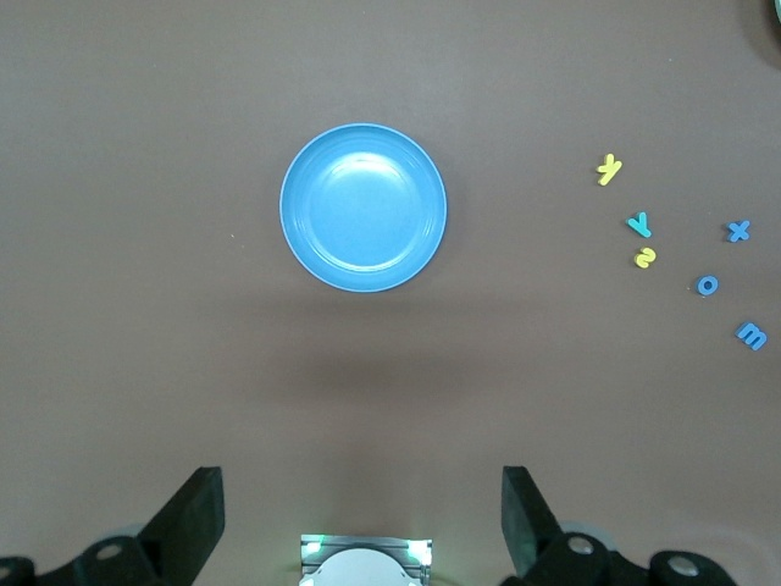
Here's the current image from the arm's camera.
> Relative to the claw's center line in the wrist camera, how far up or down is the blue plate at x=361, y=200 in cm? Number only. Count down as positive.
-14.4
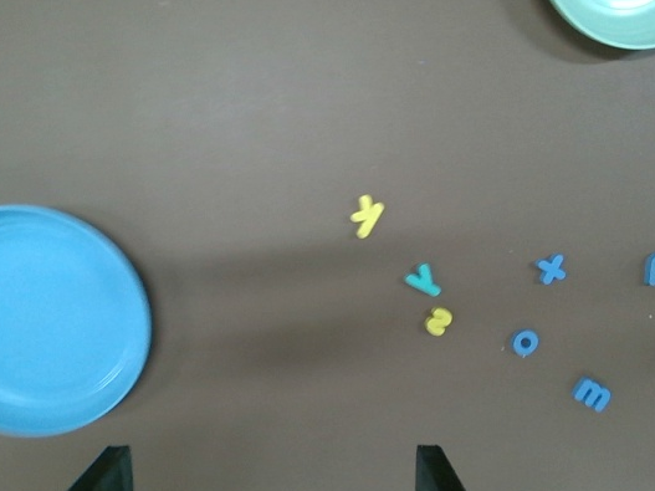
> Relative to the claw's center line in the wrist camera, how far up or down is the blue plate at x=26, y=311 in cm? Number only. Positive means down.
-0.9
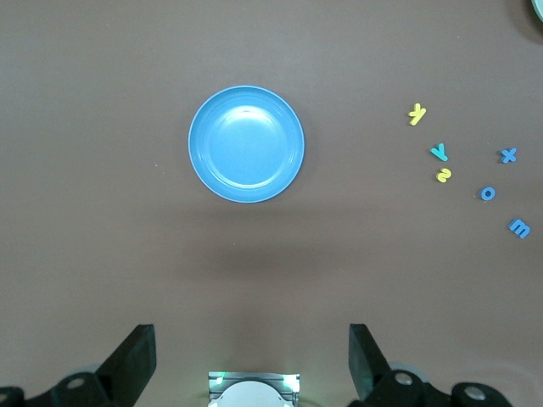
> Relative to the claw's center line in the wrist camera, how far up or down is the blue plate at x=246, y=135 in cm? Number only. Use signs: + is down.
-15.1
